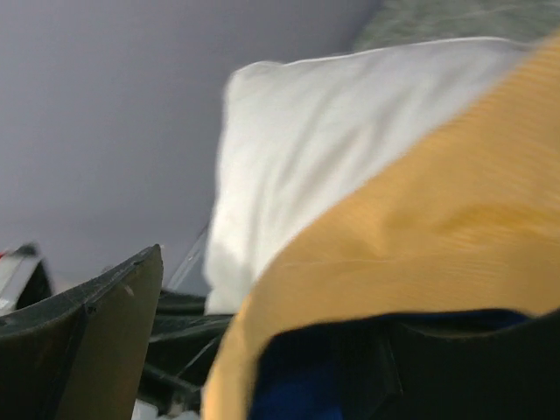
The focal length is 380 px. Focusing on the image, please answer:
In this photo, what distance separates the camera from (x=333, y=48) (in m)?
0.55

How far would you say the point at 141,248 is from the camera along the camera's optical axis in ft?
2.41

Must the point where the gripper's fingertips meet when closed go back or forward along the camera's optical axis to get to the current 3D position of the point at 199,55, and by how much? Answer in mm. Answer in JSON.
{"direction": "forward", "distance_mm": 341}

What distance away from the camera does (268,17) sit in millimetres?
483

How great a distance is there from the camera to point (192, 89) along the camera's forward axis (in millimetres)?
521

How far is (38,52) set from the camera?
1.375 feet

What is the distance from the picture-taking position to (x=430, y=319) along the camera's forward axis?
0.254 feet

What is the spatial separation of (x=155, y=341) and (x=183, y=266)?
57.0 cm

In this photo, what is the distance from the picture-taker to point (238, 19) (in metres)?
0.47

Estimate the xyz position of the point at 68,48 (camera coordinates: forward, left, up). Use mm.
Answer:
(427, 249, 190)

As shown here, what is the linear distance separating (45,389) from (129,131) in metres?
0.52

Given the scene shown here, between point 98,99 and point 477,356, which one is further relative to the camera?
point 98,99

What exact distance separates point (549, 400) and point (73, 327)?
79 millimetres

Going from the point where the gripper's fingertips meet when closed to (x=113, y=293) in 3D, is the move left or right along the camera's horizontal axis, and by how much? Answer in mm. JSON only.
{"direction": "left", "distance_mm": 30}

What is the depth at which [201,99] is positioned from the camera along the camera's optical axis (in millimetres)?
537

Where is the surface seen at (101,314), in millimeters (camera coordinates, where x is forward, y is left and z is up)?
(90, 43, -25)

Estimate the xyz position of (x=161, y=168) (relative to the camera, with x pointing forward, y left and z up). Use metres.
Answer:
(0.605, 0.193, 0.067)

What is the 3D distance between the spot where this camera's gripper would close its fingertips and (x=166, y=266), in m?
0.70

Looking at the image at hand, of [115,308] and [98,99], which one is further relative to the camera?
[98,99]

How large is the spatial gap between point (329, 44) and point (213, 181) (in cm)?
29.1

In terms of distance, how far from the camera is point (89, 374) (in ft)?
0.27

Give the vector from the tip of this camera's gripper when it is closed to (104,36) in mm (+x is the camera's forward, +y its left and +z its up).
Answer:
(283, 192, 223)

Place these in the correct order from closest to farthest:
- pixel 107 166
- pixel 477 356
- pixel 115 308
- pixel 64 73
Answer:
1. pixel 477 356
2. pixel 115 308
3. pixel 64 73
4. pixel 107 166

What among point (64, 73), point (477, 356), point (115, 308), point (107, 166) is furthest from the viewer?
point (107, 166)

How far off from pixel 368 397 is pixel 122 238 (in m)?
0.69

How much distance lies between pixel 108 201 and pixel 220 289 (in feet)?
1.46
